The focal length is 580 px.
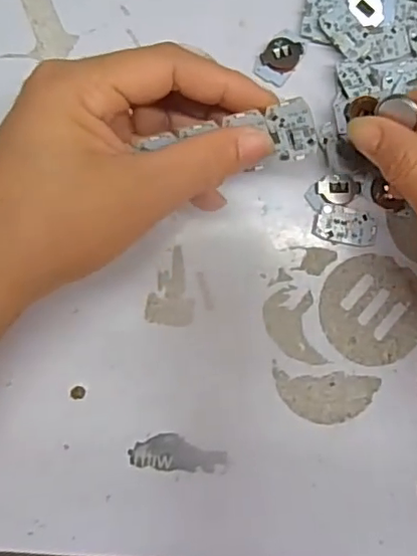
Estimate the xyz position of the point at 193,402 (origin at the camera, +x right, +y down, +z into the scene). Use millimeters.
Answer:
(-6, 58, 293)

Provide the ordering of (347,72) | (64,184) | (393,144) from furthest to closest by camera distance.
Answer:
(347,72) > (393,144) > (64,184)

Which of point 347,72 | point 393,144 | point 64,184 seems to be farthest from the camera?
point 347,72

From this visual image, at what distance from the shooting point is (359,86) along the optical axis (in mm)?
278

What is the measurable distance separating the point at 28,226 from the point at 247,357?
5.38 inches

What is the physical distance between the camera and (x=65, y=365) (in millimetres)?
289

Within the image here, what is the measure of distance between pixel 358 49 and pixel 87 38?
0.139 m

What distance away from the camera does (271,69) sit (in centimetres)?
28.4

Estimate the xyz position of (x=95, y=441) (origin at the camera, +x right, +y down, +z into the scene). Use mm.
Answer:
(-52, 75, 292)

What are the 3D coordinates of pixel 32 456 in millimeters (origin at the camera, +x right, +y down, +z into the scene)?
(-81, 80, 291)

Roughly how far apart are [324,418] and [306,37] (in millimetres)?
193

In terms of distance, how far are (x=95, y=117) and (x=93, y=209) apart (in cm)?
3.3

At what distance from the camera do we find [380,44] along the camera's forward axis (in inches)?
11.06

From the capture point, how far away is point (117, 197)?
0.202 metres

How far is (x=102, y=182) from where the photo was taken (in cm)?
19.9

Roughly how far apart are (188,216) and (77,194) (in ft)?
0.328

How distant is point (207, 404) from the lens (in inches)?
11.54

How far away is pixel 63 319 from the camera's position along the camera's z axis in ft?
0.948

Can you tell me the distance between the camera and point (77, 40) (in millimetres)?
285

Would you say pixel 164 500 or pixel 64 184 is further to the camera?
pixel 164 500

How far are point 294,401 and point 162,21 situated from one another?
20.4 centimetres

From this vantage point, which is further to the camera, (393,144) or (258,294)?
(258,294)
